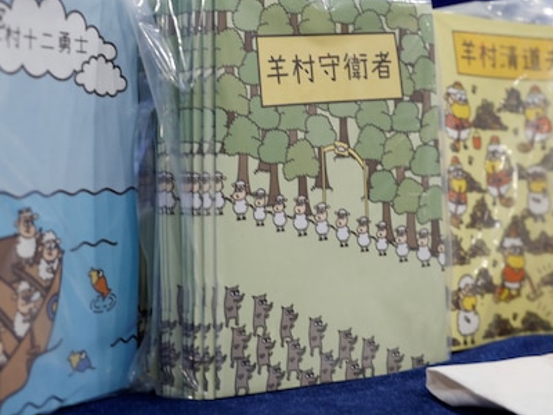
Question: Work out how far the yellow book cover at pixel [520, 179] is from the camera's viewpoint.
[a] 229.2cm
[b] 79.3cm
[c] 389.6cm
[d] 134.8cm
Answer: b

